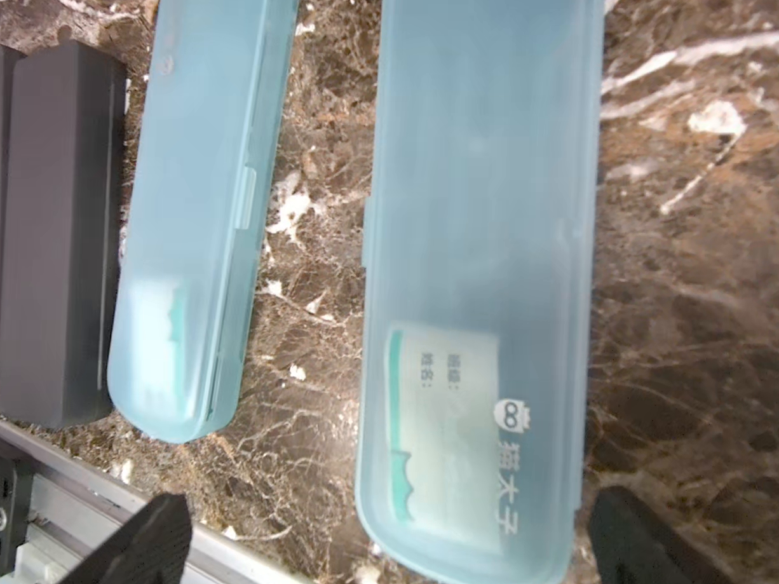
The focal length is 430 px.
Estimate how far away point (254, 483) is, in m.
0.20
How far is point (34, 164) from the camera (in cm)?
24.0
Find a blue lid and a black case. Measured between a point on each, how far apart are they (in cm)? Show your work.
Blue lid: pixel (478, 248), depth ≈ 14.1 cm
Black case: pixel (67, 113), depth ≈ 22.8 cm
Difference in the image plane ≈ 21.3 cm
Depth difference = 22.8 - 14.1 = 8.7 cm
Distance = √(difference in the image plane² + depth difference²) = √(21.3² + 8.7²) = 23.0 cm
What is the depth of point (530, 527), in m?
0.13
